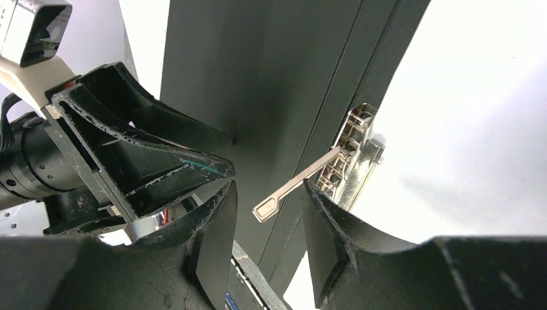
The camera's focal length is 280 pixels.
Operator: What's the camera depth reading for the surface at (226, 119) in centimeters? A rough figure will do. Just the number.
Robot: 28
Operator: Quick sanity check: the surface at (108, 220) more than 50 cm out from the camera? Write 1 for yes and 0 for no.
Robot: 0
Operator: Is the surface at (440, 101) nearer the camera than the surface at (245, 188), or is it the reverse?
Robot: surface at (440, 101)
